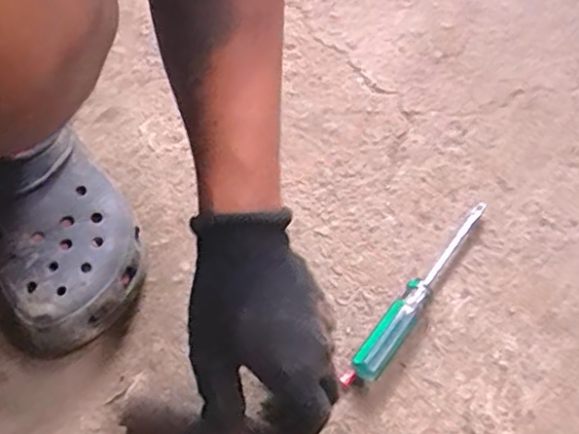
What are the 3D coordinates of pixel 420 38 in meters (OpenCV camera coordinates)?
(0.135, -0.184, 0.620)

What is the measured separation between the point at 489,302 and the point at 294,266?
201 mm

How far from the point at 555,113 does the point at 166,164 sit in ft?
1.22

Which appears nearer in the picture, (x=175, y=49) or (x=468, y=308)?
(x=175, y=49)

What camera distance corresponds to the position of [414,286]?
0.48 metres

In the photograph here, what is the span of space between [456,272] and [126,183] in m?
0.30

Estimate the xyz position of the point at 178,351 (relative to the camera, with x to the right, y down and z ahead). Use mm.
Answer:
(-86, 105, 475)

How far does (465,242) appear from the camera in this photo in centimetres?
51.9

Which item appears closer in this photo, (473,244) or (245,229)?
(245,229)

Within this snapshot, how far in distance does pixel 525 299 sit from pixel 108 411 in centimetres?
34.0

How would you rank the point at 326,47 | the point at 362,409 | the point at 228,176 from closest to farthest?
1. the point at 228,176
2. the point at 362,409
3. the point at 326,47

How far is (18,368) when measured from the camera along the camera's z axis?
472 millimetres

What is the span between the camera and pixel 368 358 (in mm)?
453

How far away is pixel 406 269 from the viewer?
50.7 centimetres

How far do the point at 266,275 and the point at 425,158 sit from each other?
25.7 cm

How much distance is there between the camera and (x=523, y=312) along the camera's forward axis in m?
0.49

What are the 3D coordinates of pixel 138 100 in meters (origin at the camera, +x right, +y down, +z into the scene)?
(-0.144, -0.111, 0.584)

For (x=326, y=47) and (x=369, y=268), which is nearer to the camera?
(x=369, y=268)

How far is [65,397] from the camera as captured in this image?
459mm

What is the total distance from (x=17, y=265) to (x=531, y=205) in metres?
0.43

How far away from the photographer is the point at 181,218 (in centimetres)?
53.0

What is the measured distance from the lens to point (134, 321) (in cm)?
48.4

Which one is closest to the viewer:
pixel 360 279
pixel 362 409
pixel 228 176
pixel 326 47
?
pixel 228 176
